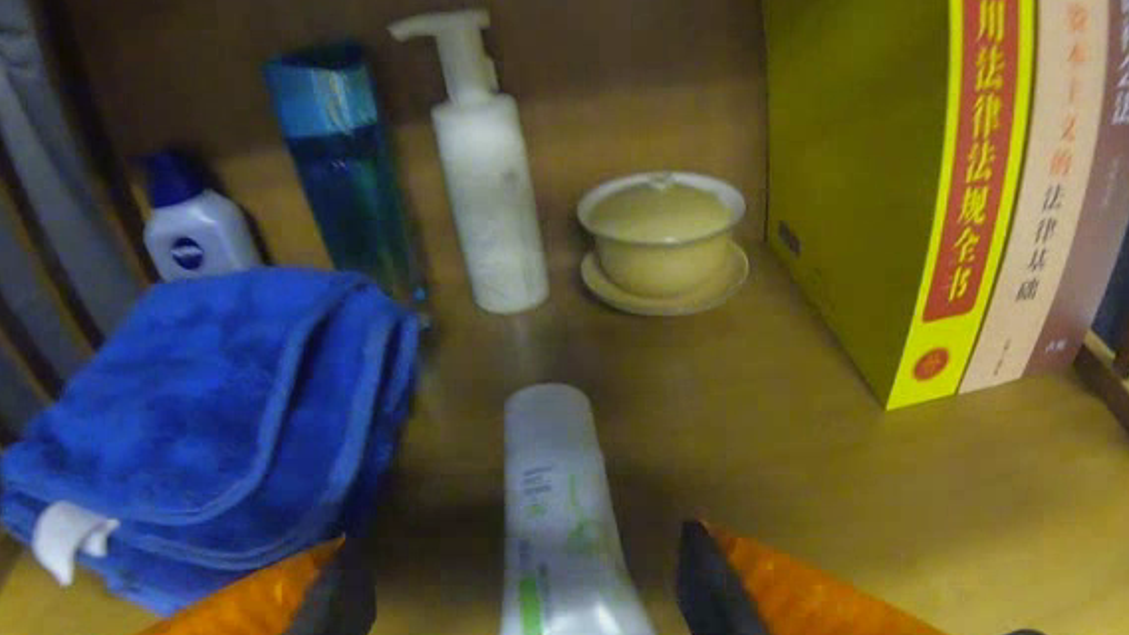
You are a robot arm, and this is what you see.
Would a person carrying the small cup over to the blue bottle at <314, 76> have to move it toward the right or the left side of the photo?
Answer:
left
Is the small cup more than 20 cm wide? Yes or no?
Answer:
No
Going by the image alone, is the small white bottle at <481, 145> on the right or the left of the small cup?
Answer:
left
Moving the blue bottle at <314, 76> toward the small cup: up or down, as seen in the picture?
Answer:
down
